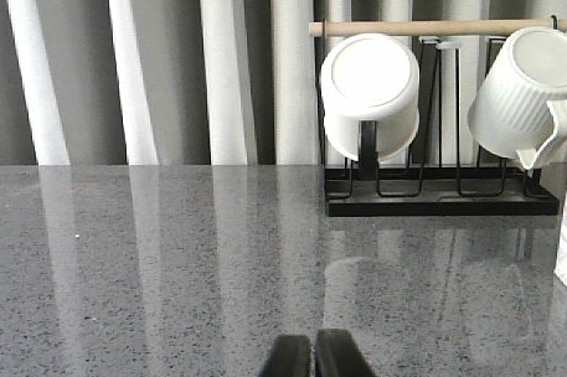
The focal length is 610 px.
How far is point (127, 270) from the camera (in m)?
0.482
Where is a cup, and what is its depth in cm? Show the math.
Position in the image: (521, 117)
Edges: (503, 157), (564, 35)
Span in pixels = √((564 − 503)² + (157 − 35)²) = 136 px
True span ≈ 11.8 cm
Depth = focal length × true span ÷ span in pixels = 610 × 11.8 ÷ 136 = 52.9 cm
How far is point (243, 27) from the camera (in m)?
0.720
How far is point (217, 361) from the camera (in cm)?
36.3
